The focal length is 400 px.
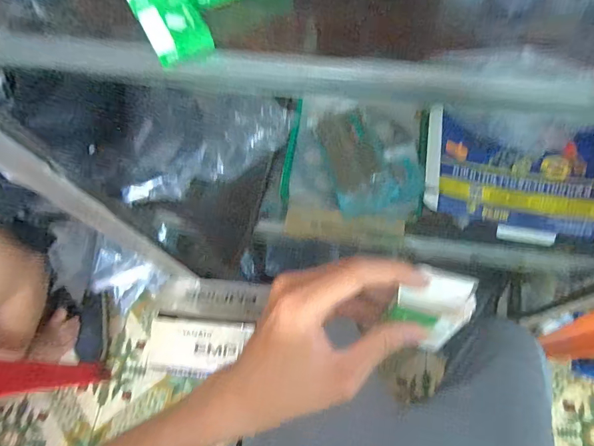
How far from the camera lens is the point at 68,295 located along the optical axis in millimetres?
1018

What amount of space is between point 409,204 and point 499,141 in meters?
0.17

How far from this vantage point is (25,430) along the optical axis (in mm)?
973

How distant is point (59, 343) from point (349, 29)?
96.6cm

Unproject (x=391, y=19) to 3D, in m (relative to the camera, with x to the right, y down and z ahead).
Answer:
(0.148, -0.311, 0.619)

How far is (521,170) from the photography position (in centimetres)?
60.5

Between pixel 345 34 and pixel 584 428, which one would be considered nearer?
pixel 345 34

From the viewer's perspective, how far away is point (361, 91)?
699 millimetres

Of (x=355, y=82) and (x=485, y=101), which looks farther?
(x=355, y=82)

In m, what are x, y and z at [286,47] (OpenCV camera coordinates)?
(-0.014, -0.284, 0.664)

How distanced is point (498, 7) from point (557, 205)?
29.1cm

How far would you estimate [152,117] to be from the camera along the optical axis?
657 millimetres

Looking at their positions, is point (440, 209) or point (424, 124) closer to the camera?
point (440, 209)

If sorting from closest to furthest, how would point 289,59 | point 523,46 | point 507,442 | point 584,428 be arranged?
point 507,442, point 523,46, point 289,59, point 584,428

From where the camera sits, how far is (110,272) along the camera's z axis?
98.1 cm

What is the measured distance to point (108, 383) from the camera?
39.83 inches

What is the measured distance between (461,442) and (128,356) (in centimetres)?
83.8

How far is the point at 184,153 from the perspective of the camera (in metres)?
0.63

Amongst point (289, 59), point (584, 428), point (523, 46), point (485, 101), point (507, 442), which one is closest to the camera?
point (507, 442)

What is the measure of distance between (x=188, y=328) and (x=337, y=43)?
618 mm

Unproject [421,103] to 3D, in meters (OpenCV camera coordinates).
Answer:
(0.214, -0.204, 0.678)

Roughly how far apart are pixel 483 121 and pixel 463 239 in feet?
0.63

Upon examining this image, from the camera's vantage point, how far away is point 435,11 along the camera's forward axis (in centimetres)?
58.0
